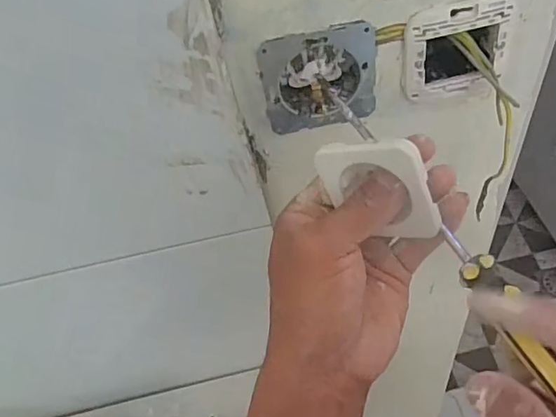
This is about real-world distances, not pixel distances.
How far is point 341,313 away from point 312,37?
15.7 centimetres

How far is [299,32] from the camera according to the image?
303 millimetres

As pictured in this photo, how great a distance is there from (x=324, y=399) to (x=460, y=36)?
0.228m

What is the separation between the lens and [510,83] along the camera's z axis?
0.356 metres

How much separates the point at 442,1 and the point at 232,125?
0.144 meters

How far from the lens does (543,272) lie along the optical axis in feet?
5.466

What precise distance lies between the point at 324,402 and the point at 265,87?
7.18 inches

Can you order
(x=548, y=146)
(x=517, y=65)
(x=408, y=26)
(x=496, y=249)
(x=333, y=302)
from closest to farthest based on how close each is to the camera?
(x=333, y=302)
(x=408, y=26)
(x=517, y=65)
(x=548, y=146)
(x=496, y=249)

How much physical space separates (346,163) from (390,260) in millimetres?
68

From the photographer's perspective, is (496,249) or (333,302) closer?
(333,302)

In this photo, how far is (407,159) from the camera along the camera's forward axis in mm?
239

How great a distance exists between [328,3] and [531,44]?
0.472 ft

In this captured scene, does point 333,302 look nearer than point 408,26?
Yes

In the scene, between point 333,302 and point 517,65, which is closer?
point 333,302

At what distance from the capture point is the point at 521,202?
1.755m

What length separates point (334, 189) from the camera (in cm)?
27.3

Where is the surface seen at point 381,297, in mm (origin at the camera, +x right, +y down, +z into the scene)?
(55, 47, 282)

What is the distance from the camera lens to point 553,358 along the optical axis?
0.223 m

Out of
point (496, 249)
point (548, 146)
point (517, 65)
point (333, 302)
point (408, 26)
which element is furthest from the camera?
point (496, 249)

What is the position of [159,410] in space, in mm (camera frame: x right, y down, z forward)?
(-127, 221, 618)

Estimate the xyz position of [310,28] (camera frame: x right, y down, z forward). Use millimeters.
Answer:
(19, -103, 304)

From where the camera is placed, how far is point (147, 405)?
0.617 metres

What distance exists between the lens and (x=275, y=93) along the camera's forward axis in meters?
0.334
